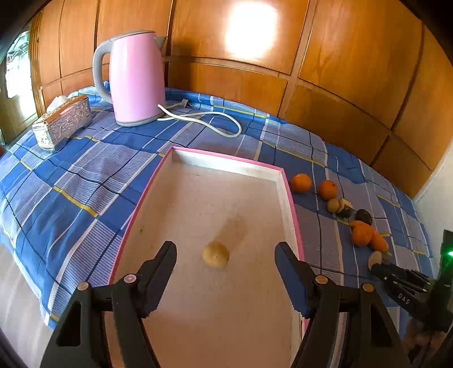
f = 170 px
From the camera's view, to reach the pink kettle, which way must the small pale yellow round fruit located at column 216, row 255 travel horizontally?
left
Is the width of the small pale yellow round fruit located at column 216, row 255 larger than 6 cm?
no
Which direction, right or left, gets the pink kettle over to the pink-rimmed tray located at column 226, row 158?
right
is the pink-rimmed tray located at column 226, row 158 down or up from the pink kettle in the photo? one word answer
down
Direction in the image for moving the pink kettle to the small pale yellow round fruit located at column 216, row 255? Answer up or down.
down
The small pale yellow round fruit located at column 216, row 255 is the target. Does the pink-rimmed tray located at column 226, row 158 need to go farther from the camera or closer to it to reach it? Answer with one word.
closer
